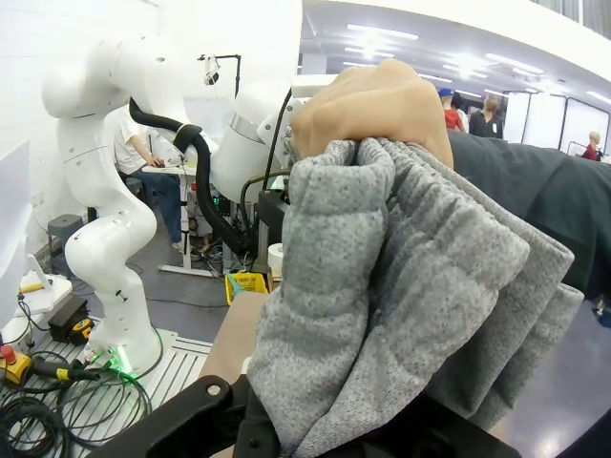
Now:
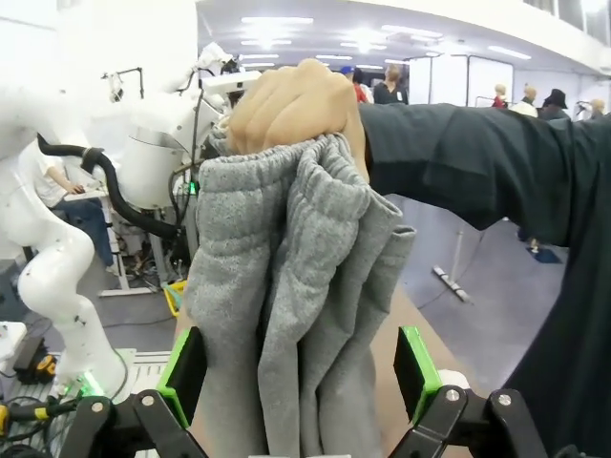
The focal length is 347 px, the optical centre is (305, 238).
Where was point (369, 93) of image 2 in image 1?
[466, 120]
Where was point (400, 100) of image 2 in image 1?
[495, 133]
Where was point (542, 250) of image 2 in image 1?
[606, 313]
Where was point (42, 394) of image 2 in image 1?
[70, 355]
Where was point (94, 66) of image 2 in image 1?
[193, 46]
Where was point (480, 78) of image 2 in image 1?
[576, 123]
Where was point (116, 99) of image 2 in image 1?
[211, 82]
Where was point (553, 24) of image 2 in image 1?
out of view
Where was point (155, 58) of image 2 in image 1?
[255, 48]
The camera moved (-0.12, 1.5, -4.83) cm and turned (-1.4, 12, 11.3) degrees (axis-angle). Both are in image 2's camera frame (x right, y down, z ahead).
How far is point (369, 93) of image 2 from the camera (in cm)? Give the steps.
Match in image 1: (466, 120)
Lens distortion: too large to triangulate
Depth by eye ≈ 397.4 cm
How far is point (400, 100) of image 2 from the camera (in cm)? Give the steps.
Match in image 1: (495, 133)
Lens distortion: too large to triangulate
Depth by eye ≈ 412.3 cm
